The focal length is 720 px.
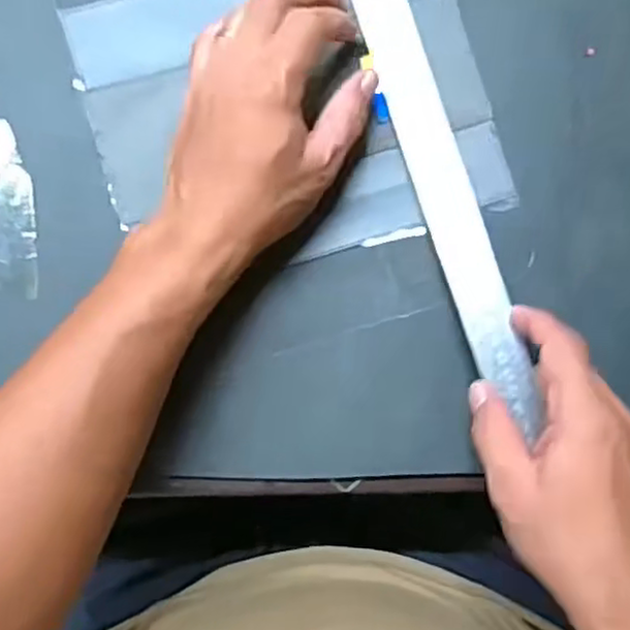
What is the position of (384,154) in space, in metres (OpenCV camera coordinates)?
(0.042, -0.091, 0.427)

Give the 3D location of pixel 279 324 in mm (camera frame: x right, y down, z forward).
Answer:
(-19, 7, 424)

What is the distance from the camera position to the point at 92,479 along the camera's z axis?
13.35 inches

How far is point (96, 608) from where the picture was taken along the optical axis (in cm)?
51.7

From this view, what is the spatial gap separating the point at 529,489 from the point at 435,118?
0.720 feet

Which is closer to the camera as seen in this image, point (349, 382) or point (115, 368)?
point (115, 368)

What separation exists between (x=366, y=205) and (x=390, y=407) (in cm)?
11.7

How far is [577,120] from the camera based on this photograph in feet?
1.420

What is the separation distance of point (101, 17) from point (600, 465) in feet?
1.212

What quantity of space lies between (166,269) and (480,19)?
0.239 meters

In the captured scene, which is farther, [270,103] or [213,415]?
[213,415]

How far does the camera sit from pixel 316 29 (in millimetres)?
391

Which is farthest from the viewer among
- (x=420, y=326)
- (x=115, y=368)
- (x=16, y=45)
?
(x=16, y=45)

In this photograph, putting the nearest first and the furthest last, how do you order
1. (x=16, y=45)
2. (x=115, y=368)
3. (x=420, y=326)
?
1. (x=115, y=368)
2. (x=420, y=326)
3. (x=16, y=45)

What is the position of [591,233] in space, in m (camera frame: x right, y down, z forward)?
(0.168, -0.049, 0.429)

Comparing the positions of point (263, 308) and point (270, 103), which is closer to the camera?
point (270, 103)

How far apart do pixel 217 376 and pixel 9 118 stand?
0.187 metres

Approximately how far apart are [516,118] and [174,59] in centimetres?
20.1

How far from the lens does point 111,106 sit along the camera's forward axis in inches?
17.41

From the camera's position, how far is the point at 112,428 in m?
0.347

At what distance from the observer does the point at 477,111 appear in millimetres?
427

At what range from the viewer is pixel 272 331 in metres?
0.424

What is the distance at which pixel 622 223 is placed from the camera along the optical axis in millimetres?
426
